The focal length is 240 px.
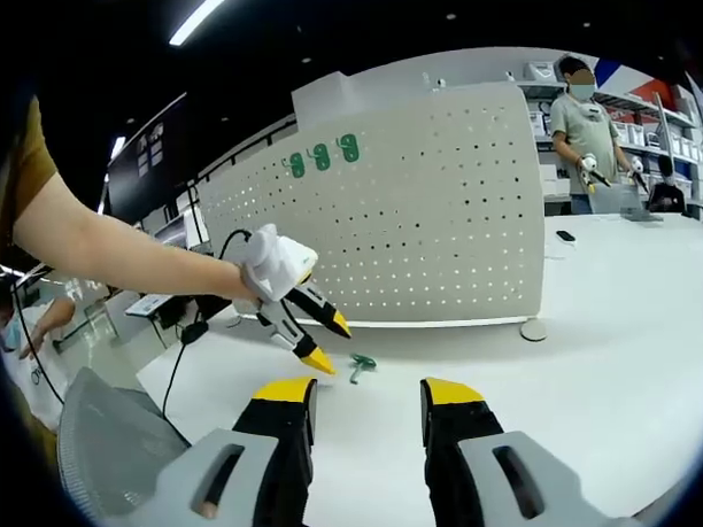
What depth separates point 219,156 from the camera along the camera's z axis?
4.243 m

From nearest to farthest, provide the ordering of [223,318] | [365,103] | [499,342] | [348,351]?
[499,342] → [348,351] → [223,318] → [365,103]

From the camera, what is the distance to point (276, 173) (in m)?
0.412

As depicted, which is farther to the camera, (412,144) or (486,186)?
(412,144)

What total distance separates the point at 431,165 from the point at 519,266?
19.9 cm

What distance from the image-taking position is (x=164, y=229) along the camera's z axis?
804 millimetres

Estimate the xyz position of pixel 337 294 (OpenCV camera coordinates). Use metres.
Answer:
(-0.027, 0.058, 0.454)

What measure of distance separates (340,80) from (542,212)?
3.043 m

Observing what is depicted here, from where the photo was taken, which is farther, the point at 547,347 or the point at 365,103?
the point at 365,103

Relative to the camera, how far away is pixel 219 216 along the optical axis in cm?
52.1

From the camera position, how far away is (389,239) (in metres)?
0.372

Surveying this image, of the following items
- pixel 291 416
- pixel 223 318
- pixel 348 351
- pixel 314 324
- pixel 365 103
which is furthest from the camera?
pixel 365 103

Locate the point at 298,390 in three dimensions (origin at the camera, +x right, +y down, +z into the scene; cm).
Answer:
(-2.1, 5.0, 8.4)

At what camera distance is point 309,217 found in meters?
0.417

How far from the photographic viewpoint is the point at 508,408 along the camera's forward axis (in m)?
0.195

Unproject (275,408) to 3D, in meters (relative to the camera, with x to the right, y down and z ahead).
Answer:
(-0.027, 0.050, 0.070)

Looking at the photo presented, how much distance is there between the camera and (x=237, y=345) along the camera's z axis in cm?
48.8

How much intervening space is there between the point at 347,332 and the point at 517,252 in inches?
11.16

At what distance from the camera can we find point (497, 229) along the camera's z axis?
298 millimetres

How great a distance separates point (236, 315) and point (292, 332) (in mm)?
455

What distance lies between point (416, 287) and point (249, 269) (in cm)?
25.6

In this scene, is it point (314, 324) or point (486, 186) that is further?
point (314, 324)

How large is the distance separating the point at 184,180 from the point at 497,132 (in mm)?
829
